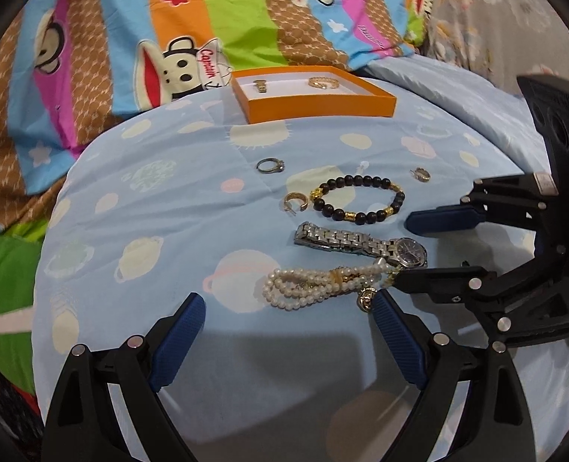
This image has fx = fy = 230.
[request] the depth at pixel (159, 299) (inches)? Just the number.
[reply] 4.7
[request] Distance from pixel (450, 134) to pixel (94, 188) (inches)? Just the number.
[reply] 18.9
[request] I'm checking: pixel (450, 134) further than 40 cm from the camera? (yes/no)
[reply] No
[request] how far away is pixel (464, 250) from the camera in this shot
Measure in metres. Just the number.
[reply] 0.137
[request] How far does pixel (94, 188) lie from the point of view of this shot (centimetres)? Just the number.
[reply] 18.6
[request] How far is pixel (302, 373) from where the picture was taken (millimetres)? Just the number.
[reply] 97
